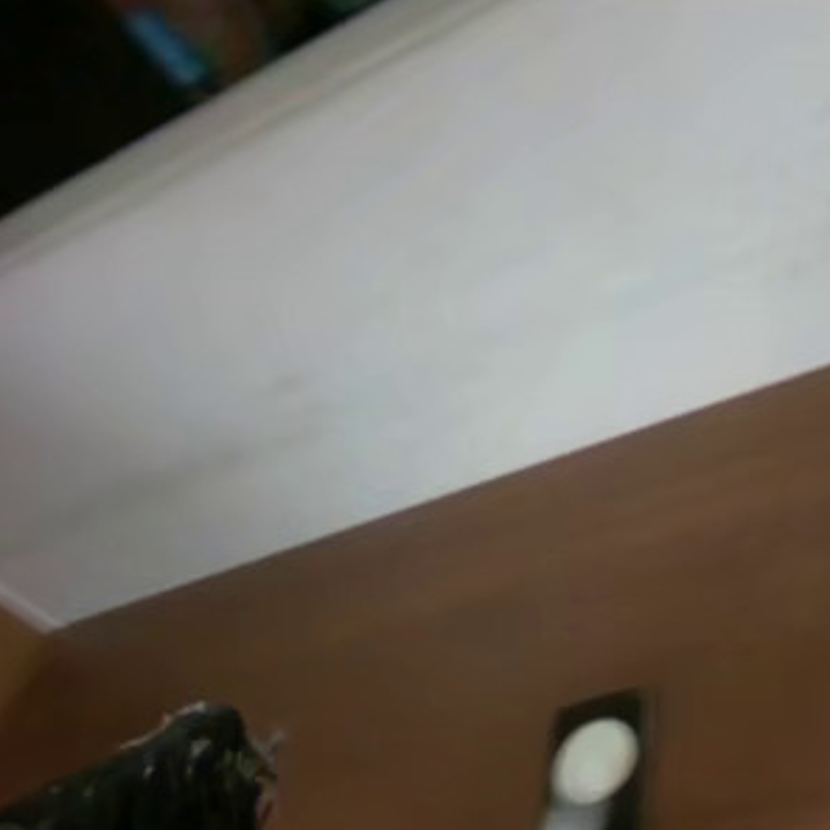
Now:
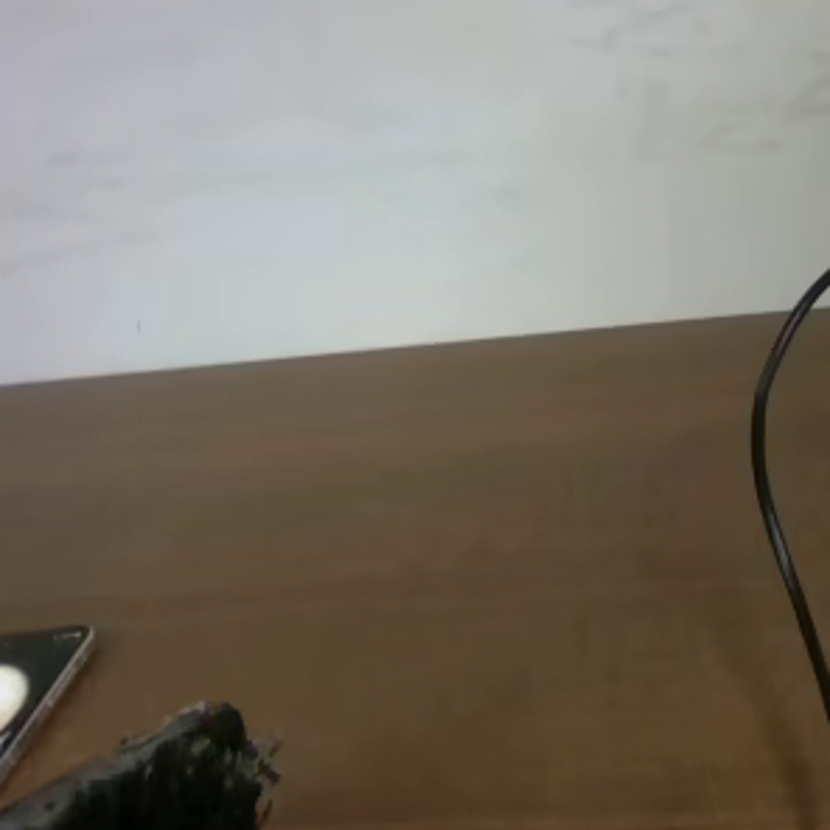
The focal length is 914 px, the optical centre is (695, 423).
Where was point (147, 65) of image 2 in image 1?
[518, 263]
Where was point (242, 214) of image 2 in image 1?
[605, 340]
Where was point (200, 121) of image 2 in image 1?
[562, 288]
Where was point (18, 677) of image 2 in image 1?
[624, 727]
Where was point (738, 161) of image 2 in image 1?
out of view
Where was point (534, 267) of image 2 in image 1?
[828, 316]
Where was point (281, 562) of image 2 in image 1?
[738, 616]
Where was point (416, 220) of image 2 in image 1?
[730, 308]
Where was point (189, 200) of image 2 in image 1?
[567, 341]
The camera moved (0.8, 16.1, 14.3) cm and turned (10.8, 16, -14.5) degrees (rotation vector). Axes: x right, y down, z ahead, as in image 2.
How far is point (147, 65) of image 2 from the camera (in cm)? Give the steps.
Same point in image 1: (518, 263)
Lens distortion: small
With the camera's turn undone = (518, 263) rotated by (-10.8, -16, 14.5) degrees = (268, 354)
Disparity in y = 354 - 65 = 289 px
Pixels from centre = 354 - 423 = -69 px
Depth = (focal length * move down - pixels from centre * move ahead) / disparity = (914 * 16.1 - (-69) * 14.3) / 289 = (14715.4 - (-986.7)) / 289 = 15702.1 / 289 = 54.3 cm
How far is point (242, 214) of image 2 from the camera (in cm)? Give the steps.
Same point in image 1: (605, 340)
Lens distortion: small
With the camera's turn undone = (605, 340) rotated by (-10.8, -16, 14.5) degrees = (339, 457)
Disparity in y = 457 - 214 = 243 px
Pixels from centre = 457 - 423 = 34 px
Depth = (focal length * move down - pixels from centre * move ahead) / disparity = (914 * 16.1 - 34 * 14.3) / 243 = (14715.4 - 486.2) / 243 = 14229.2 / 243 = 58.6 cm
